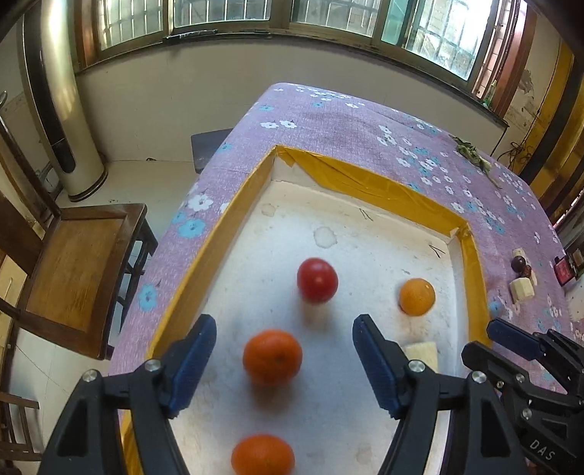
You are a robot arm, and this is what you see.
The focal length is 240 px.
What's the distance to the pale orange at x=416, y=297 from the camera position? A rough figure will do. Spell it out.
Answer:
Sixteen centimetres.
nearer the camera? the yellow-rimmed tray at x=226, y=237 or the spot at pixel x=389, y=392
Answer:
The spot at pixel x=389, y=392.
Checking: how far is the red fruit at x=317, y=280 from my camera right now? A rough figure will do. Spell it out.
Answer:
Fifteen centimetres.
Say how far the pale orange at x=416, y=297 is from the red fruit at x=317, y=280. A rough figure will do. Spell it out.
Answer:
Eight centimetres.
Camera-to-spot at pixel x=156, y=74 range? A rough figure will do. Spell it out.
Answer:
Ninety-three centimetres.
Identify whichever of the spot at pixel x=443, y=213 and the deeper orange at x=273, y=358 lies farther from the camera.
Answer:
The spot at pixel x=443, y=213.
Estimate depth: the spot at pixel x=343, y=439. A rough figure will do. Spell it out.
Answer:
Eleven centimetres.
